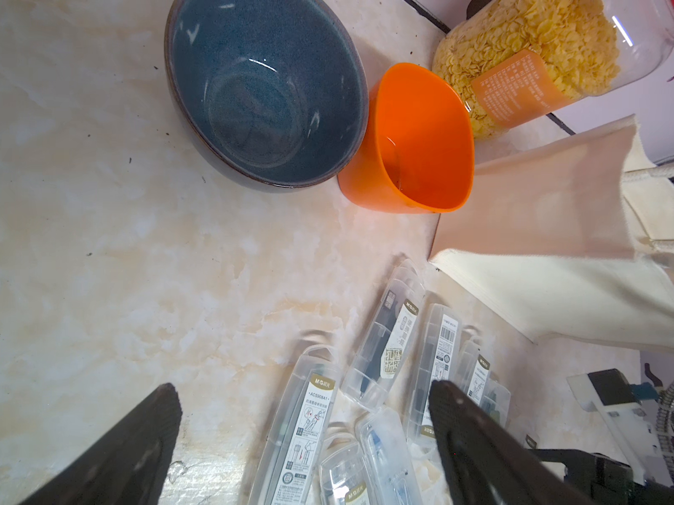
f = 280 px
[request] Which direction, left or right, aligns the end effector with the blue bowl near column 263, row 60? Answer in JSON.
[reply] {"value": "left"}
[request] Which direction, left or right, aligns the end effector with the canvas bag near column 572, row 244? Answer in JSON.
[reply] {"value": "right"}
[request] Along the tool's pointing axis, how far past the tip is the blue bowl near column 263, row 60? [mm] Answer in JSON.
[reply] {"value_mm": 206}
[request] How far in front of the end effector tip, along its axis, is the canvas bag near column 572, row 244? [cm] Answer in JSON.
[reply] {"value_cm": 13.3}
